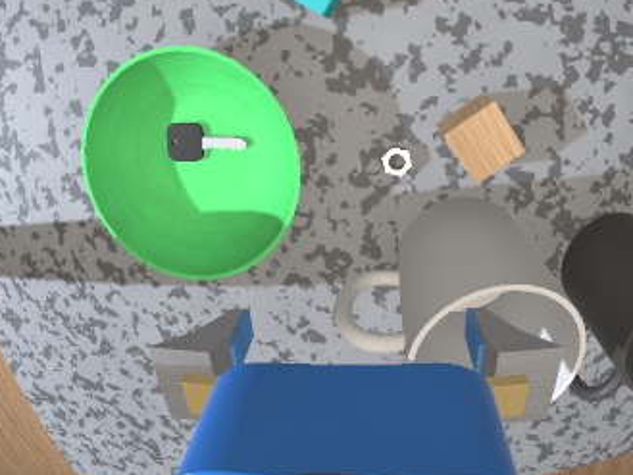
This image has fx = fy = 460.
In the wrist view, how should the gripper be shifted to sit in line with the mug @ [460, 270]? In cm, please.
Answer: 4.6 centimetres to the right, 0.9 centimetres up.
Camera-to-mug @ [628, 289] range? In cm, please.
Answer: ~22.5 centimetres.
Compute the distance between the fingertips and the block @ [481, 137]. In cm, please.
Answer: ~12.3 centimetres.
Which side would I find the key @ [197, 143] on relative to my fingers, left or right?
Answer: Left.
